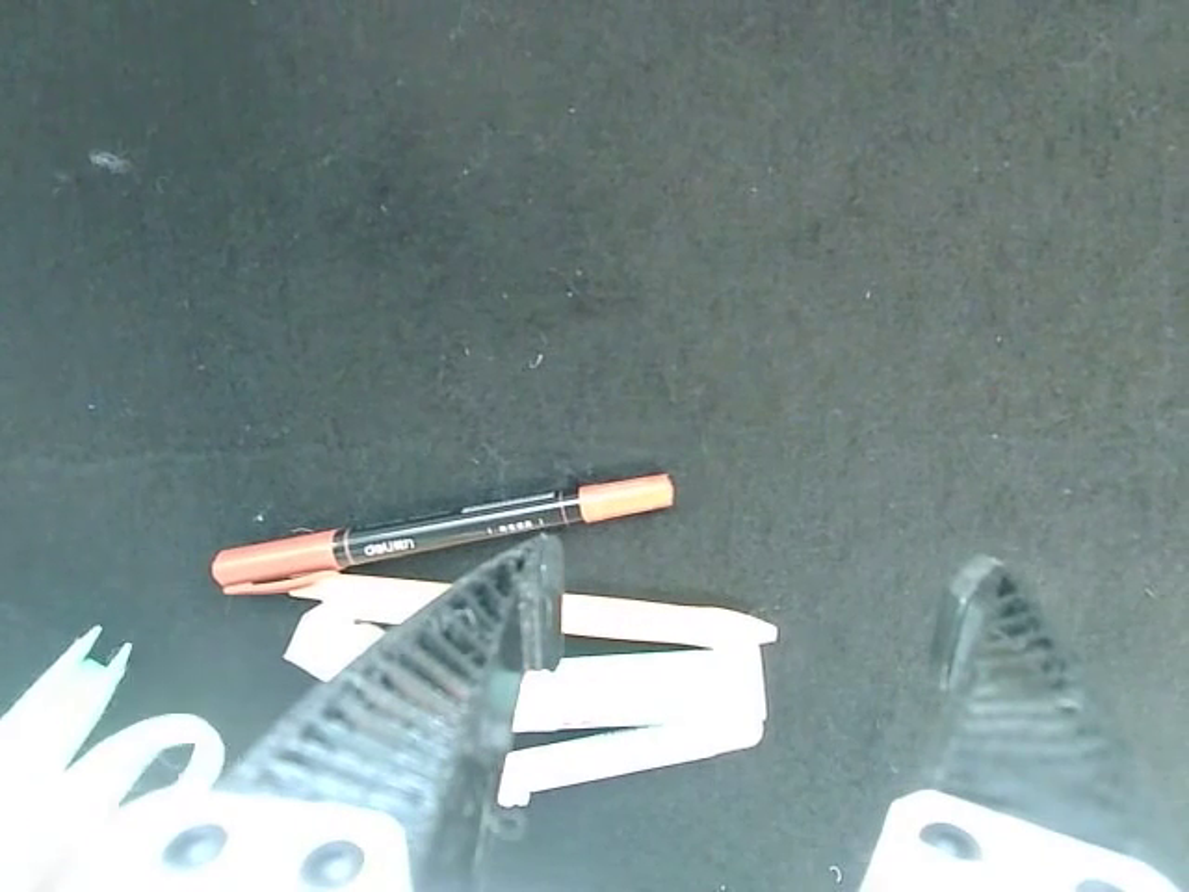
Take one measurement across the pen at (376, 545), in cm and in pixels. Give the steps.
Actual size ≈ 14.2 cm
Edges: (215, 578), (674, 486)
Size in the image = √((674 - 215)² + (578 - 486)²) = 468 px
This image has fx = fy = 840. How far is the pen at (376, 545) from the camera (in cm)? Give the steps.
Distance from the camera = focal length × actual size / size in the image = 840 × 14.2 / 468 = 25.5 cm
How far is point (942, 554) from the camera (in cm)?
23.8
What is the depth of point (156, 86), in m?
0.251
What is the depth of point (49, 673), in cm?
28.1
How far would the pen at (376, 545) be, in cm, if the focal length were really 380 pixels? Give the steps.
Distance from the camera = focal length × actual size / size in the image = 380 × 14.2 / 468 = 11.5 cm
